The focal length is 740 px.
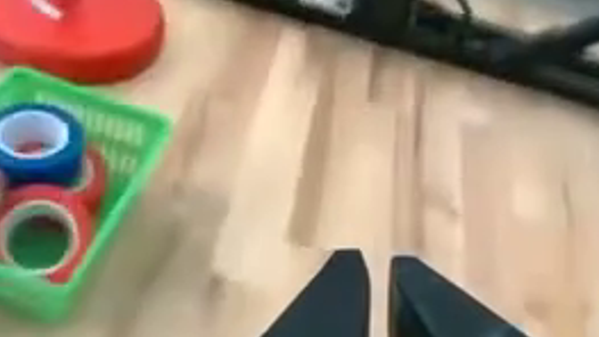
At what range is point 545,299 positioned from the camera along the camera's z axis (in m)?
0.565

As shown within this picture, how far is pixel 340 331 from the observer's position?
80 mm

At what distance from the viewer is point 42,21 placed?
2.001ft

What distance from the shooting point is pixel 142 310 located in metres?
0.477

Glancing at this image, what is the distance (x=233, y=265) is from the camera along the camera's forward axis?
52.2 cm

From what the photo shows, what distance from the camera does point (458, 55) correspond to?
29.76 inches

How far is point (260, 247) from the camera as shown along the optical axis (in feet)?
1.771

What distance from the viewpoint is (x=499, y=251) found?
595mm

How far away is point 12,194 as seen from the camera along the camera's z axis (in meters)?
0.448
